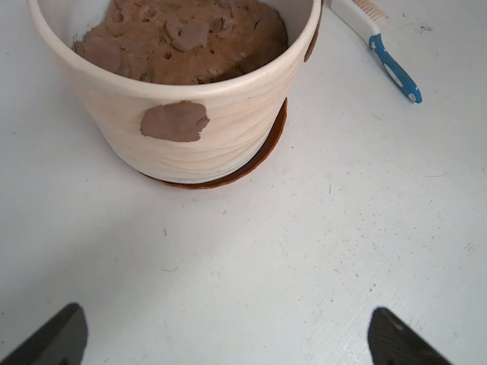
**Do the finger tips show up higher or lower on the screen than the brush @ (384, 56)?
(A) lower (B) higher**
A

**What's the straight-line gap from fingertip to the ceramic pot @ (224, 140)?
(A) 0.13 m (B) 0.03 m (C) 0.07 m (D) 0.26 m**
A

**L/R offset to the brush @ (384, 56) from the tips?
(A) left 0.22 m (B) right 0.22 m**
B

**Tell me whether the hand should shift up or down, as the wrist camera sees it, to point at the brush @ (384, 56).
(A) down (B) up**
B

